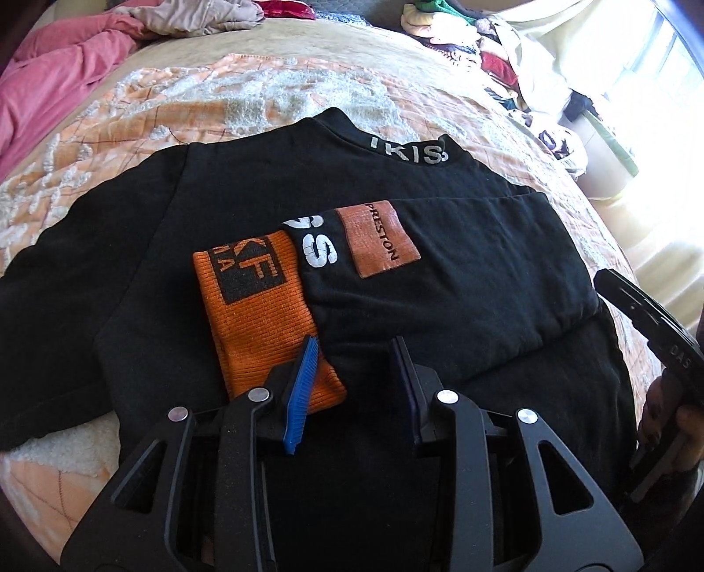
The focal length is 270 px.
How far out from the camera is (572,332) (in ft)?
0.570

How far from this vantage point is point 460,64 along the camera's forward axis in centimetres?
103.6

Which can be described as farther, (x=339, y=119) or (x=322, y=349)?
(x=339, y=119)

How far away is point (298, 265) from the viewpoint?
0.428ft

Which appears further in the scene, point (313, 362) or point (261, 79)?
point (261, 79)

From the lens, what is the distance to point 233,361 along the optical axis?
0.103 m

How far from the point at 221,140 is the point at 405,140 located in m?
0.189

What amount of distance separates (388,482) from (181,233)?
0.520ft

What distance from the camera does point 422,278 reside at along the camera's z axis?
0.154 metres

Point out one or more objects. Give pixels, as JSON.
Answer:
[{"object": "fleecy orange bedspread", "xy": [132, 115]}]

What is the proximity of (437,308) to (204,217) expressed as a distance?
0.462 ft

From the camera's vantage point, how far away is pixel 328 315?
0.126 meters

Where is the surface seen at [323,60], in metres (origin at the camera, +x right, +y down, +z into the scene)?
(-0.053, -0.417, 0.388)

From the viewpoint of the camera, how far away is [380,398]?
0.113 m

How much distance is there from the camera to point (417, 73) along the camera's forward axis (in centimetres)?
51.2

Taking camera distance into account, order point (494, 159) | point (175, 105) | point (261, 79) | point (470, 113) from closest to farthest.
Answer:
point (175, 105) → point (261, 79) → point (494, 159) → point (470, 113)

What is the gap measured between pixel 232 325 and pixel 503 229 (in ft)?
0.727

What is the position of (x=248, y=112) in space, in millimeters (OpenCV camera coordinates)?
(-101, -165, 217)
